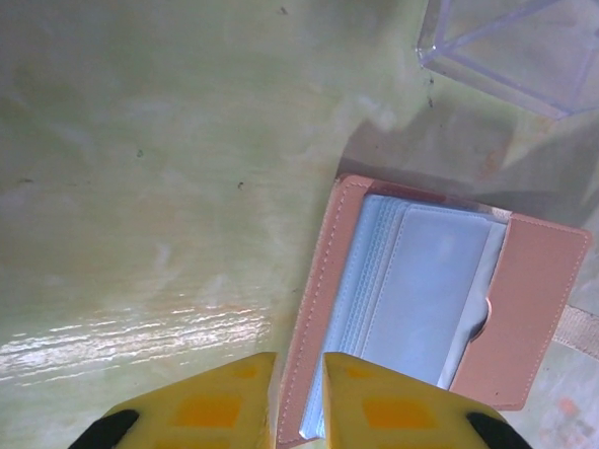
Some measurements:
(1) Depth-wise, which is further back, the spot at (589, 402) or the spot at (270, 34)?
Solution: spot at (589, 402)
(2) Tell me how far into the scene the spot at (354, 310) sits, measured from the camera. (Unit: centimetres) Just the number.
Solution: 14.0
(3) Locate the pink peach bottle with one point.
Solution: No pink peach bottle in view.
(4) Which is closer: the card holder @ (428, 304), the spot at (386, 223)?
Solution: spot at (386, 223)
